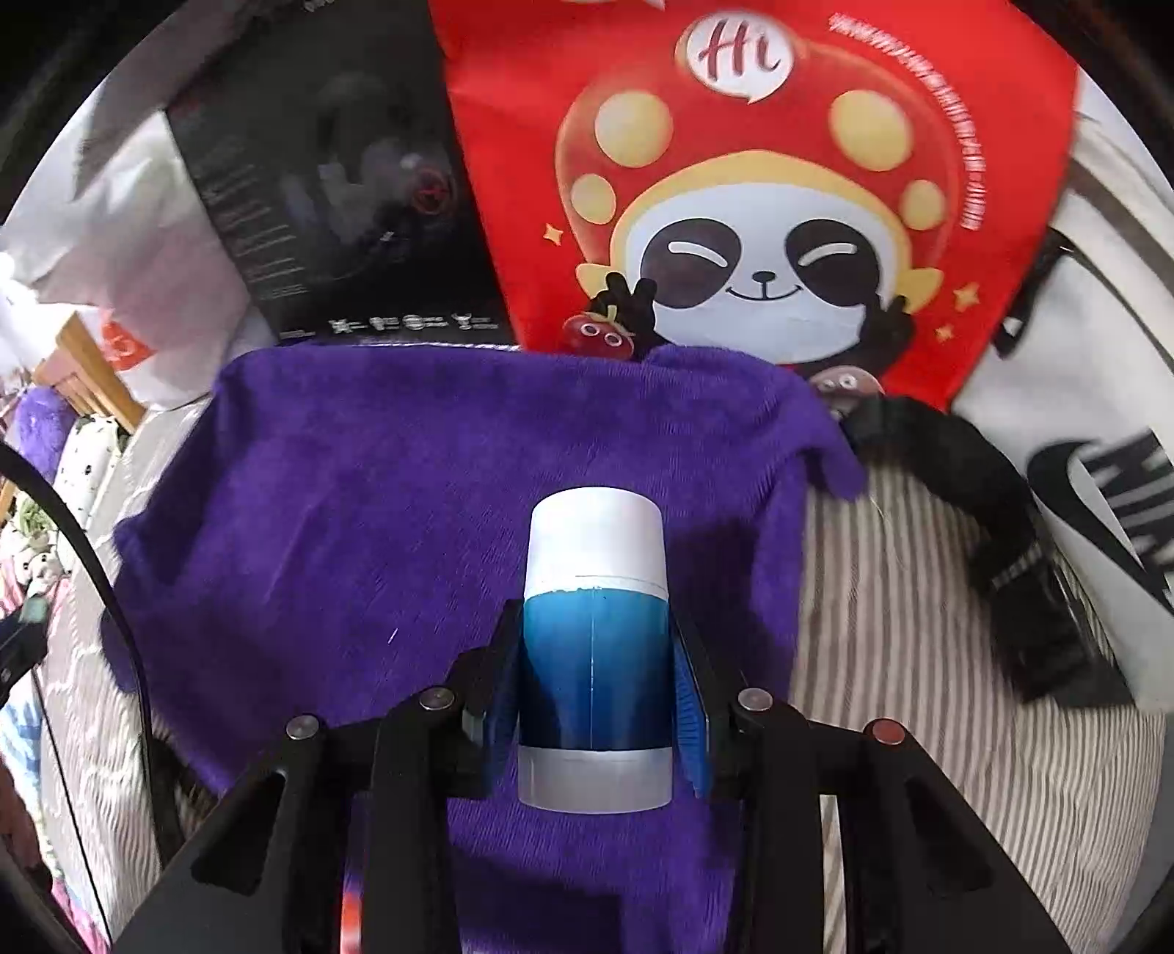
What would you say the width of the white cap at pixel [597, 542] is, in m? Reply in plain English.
The width of the white cap at pixel [597, 542] is 0.032 m.
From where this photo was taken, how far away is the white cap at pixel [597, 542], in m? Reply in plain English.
From the viewpoint of this photo, the white cap at pixel [597, 542] is 0.100 m away.
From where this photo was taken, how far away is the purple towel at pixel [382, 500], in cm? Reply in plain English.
Seen from the camera, the purple towel at pixel [382, 500] lies at a depth of 19.0 cm.
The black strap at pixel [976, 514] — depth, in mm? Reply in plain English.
The distance between the lens and the black strap at pixel [976, 514] is 157 mm.
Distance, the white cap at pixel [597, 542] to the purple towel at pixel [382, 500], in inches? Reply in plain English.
A straight line from the white cap at pixel [597, 542] to the purple towel at pixel [382, 500] would be 5.3 in long.
